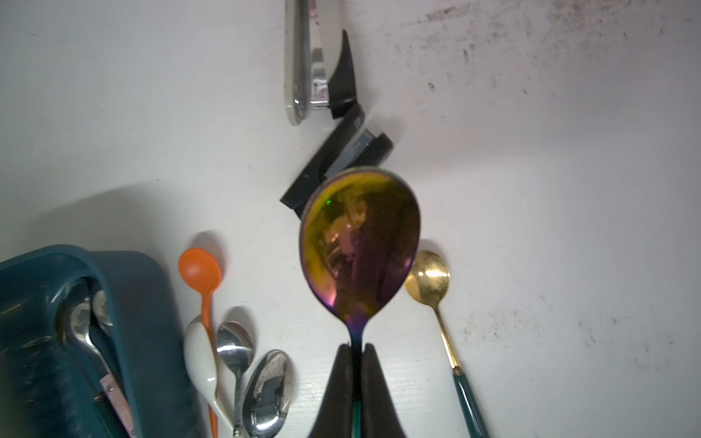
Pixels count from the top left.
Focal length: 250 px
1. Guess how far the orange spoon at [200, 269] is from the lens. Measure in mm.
about 229 mm
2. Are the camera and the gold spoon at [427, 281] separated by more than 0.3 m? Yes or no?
no
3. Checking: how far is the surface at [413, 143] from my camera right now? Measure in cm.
about 22.7 cm
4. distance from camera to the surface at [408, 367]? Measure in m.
about 0.221 m
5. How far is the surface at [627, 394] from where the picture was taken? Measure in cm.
about 20.2 cm
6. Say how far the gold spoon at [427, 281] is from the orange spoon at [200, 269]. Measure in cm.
about 20.7 cm
